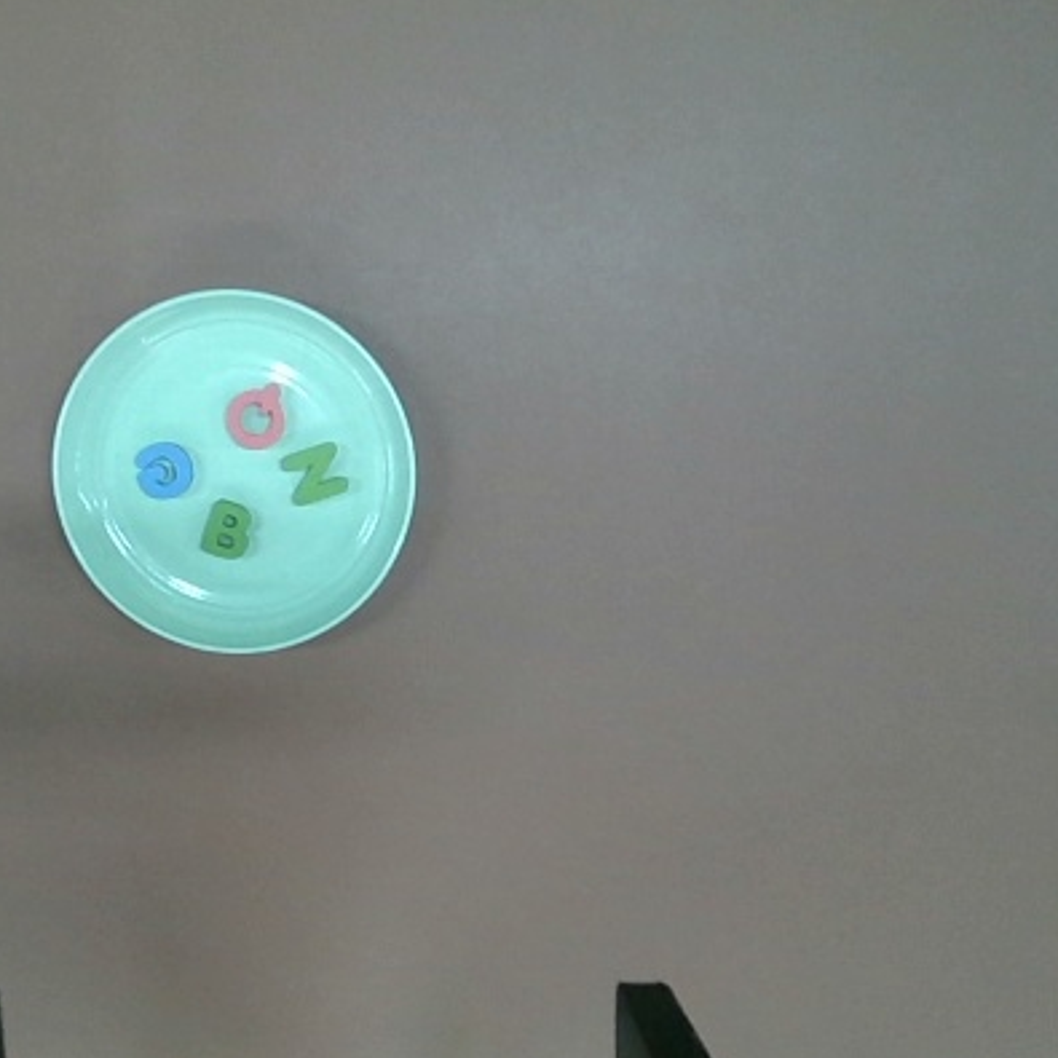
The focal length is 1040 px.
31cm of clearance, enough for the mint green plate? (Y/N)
Y
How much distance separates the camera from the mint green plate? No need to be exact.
roughly 59cm
